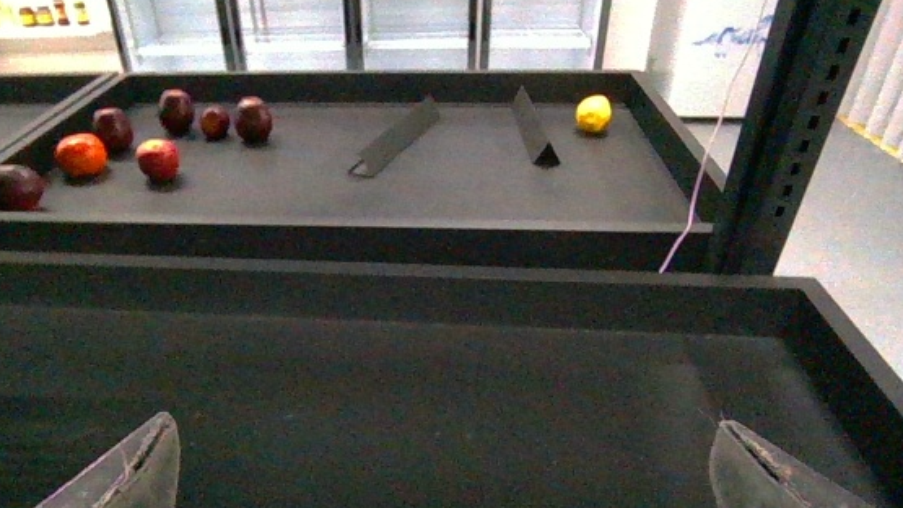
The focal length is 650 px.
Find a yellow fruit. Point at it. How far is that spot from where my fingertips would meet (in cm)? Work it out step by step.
Where the fingertips would meet: pixel (441, 441), depth ≈ 10.0 cm
Yellow fruit: pixel (593, 114), depth ≈ 130.8 cm
Forward = object depth - fingertip depth = 130.8 - 10.0 = 120.8 cm
Right of the fingertips ≈ 40.2 cm
Down from the fingertips ≈ -38.9 cm
Distance = √(forward² + right² + down²) = √(120.8² + 40.2² + (-38.9)²) = 133.1 cm
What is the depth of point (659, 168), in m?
1.174
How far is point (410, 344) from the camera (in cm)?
77.8
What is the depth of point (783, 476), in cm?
8.4
